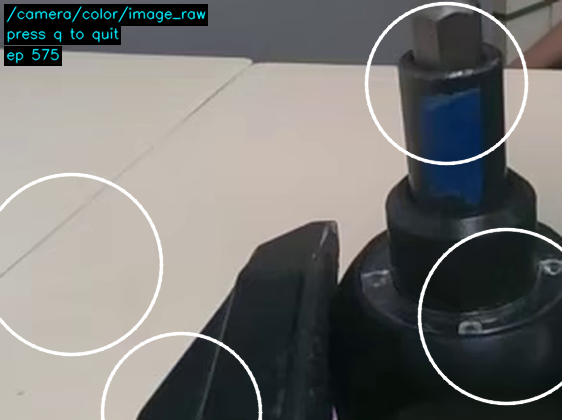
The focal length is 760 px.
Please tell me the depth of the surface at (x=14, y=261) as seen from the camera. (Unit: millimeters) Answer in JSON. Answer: {"answer_mm": 393}
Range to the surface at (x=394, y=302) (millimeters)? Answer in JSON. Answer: {"answer_mm": 79}
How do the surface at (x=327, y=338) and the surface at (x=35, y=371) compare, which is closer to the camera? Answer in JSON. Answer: {"answer": "surface at (x=327, y=338)"}
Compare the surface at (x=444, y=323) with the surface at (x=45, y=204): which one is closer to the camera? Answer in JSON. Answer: {"answer": "surface at (x=444, y=323)"}
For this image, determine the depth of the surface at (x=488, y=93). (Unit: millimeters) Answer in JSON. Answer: {"answer_mm": 70}
